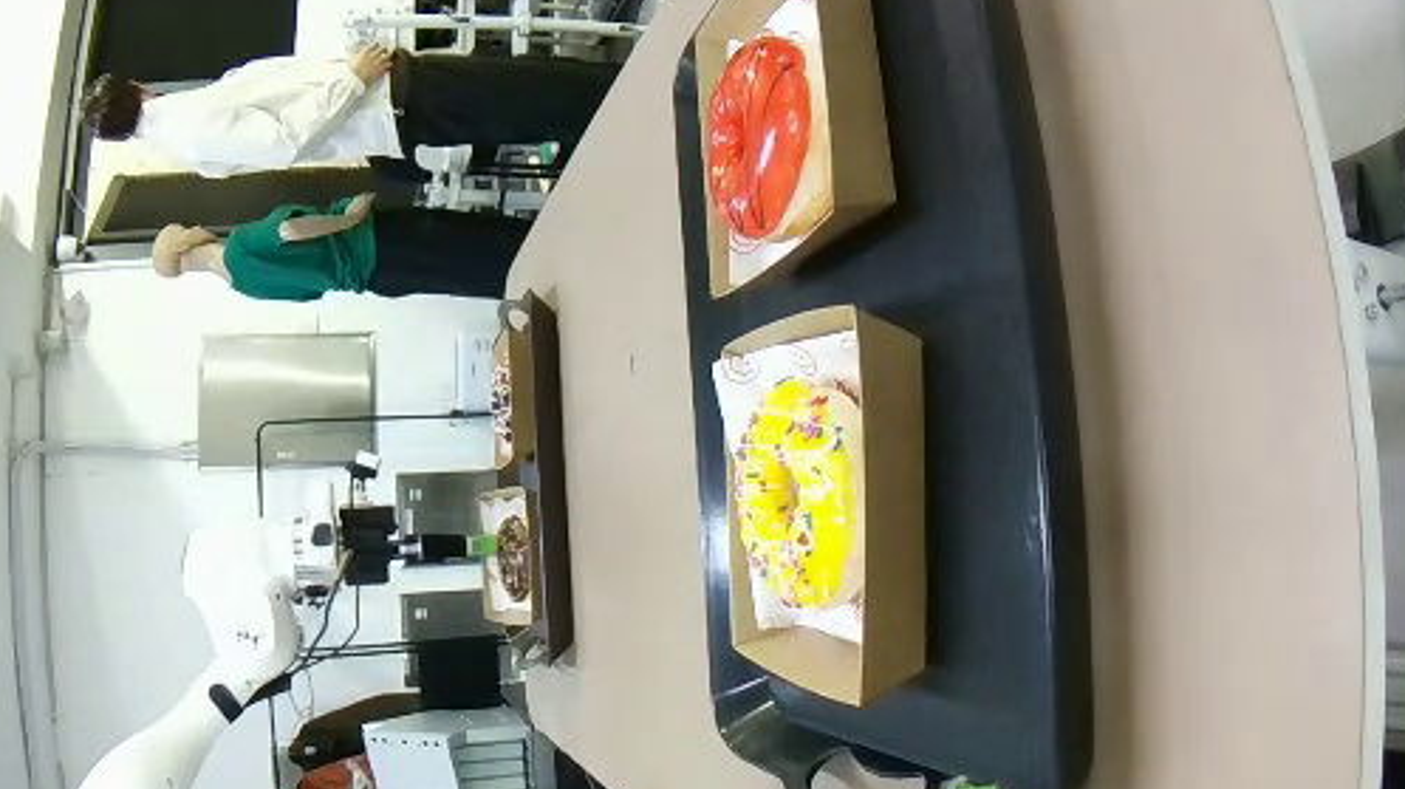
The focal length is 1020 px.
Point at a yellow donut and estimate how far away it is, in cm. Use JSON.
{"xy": [795, 462], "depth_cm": 41.1}
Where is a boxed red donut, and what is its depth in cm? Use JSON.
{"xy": [784, 52], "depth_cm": 40.1}
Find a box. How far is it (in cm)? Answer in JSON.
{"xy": [821, 663], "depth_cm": 40.3}
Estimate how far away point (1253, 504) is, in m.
0.227
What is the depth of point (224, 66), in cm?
421.0
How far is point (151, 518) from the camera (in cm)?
431.4
